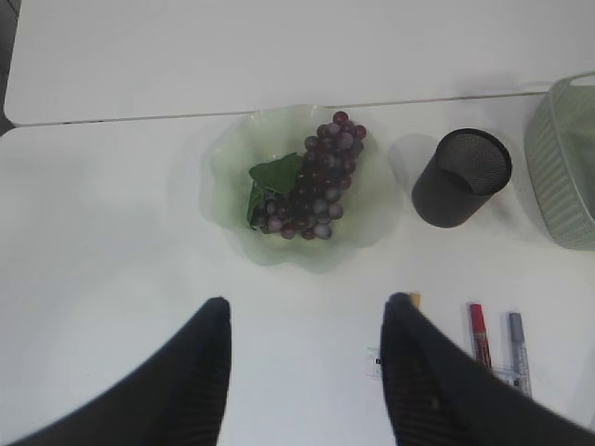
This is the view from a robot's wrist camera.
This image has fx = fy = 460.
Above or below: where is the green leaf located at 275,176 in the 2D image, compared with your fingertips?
above
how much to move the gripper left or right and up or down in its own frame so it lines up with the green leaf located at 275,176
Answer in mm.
left by 31 millimetres, down by 84 millimetres
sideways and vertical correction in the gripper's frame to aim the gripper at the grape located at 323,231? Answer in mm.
right by 24 millimetres, down by 146 millimetres
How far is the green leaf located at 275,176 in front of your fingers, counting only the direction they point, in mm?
410 millimetres
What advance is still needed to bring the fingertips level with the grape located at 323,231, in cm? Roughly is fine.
39 centimetres
